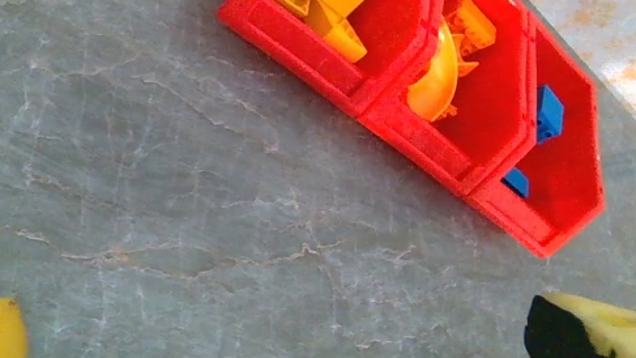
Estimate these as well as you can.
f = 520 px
<question>Current distance from fingertips to the blue brick at [551, 110]?
A. 44.2 centimeters B. 75.0 centimeters C. 26.0 centimeters D. 15.3 centimeters</question>
<answer>A</answer>
